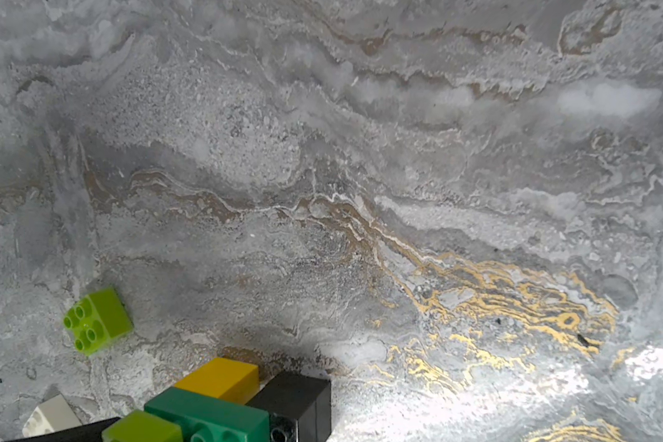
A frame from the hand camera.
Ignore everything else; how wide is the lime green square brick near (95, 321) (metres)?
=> about 0.039 meters
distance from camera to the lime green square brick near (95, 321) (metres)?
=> about 0.275 meters
